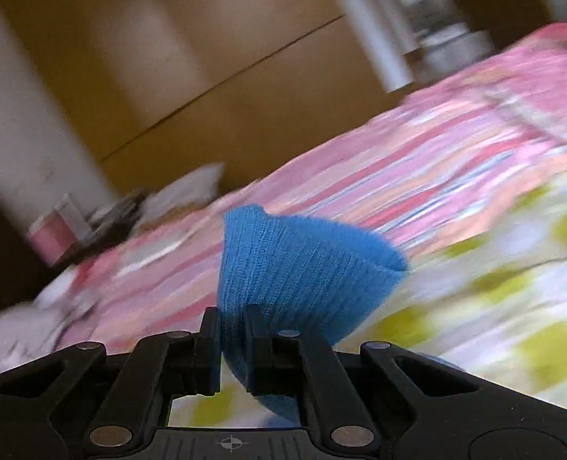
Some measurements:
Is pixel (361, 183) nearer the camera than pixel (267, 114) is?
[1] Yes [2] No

[1] Yes

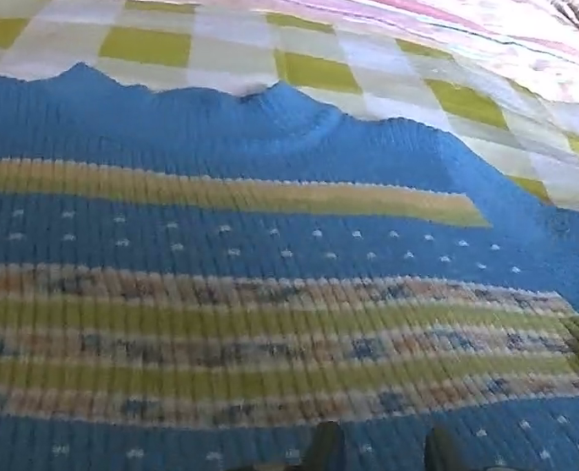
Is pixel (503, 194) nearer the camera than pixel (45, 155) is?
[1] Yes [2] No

[2] No

